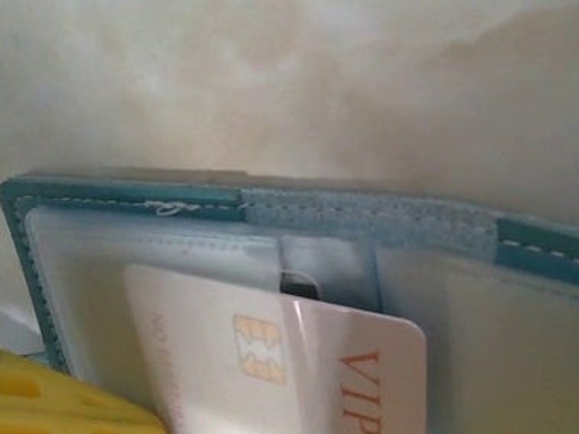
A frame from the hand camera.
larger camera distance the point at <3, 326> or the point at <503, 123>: the point at <3, 326>
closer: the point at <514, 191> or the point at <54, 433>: the point at <514, 191>
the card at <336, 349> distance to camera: 8.6 cm
